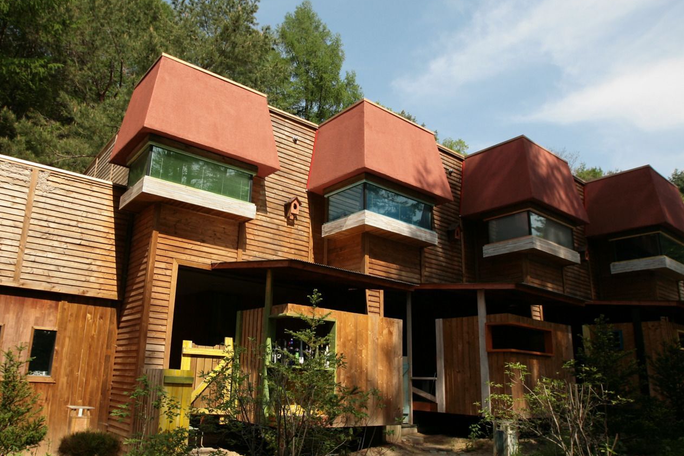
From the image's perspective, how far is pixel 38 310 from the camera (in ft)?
30.3

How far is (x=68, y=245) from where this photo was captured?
9.91m

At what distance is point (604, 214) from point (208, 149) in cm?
1473

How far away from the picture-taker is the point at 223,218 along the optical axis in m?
11.2

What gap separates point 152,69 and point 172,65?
57cm

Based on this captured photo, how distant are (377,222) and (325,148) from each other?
280cm

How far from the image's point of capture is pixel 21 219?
938 centimetres

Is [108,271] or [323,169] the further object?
[323,169]

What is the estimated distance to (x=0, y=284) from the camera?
8787 millimetres

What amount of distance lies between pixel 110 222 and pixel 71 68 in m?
13.0

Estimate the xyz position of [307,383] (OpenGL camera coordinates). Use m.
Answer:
(-0.33, -1.43, -4.51)

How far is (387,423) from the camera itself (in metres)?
10.1

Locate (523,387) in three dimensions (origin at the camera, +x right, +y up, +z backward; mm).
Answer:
(3999, -3592, -11459)

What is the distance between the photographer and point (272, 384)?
14.1 ft

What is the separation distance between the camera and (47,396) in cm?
899

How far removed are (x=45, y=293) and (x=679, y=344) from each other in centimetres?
1448

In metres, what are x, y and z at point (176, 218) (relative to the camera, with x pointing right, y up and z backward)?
(-3.55, 0.19, -10.37)

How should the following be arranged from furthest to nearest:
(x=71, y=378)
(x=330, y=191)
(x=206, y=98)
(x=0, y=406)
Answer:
(x=330, y=191)
(x=206, y=98)
(x=71, y=378)
(x=0, y=406)

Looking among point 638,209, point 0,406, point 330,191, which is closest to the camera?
point 0,406

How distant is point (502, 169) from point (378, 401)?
481 inches

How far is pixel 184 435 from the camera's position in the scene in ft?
14.1

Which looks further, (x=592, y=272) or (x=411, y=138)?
(x=592, y=272)
